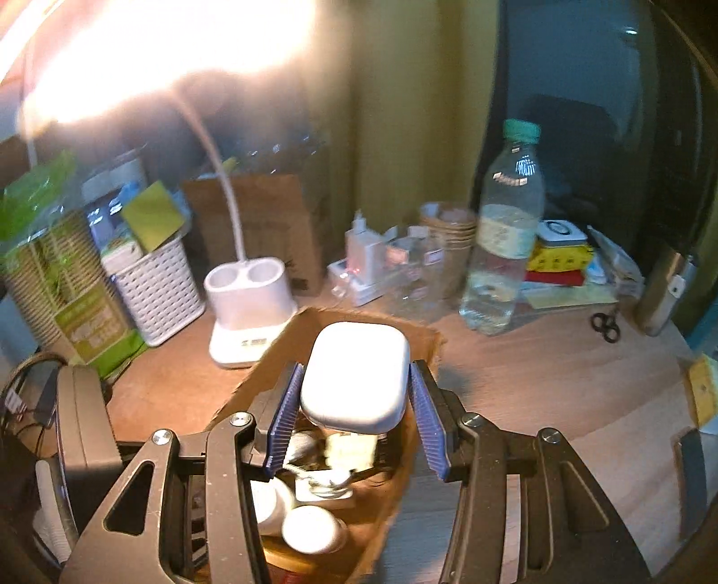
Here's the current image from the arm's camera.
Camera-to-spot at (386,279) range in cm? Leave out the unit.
29.0
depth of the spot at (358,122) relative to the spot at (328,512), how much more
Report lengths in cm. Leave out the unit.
21.1
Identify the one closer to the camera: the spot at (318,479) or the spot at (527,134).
spot at (318,479)
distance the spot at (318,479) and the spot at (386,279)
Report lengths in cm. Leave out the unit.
20.4
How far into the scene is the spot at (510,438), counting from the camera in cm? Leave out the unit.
6.7
